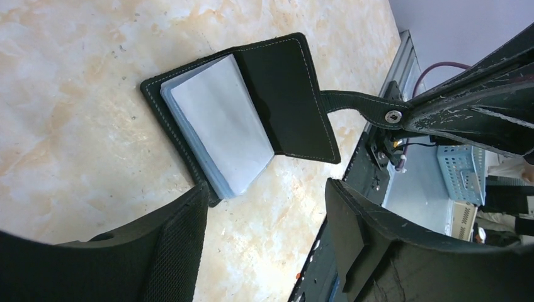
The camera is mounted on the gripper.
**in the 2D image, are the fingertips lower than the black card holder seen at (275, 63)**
yes

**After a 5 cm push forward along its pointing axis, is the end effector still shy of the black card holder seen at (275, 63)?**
yes

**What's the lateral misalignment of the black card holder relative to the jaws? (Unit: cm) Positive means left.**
-0.3

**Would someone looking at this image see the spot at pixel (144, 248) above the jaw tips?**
no

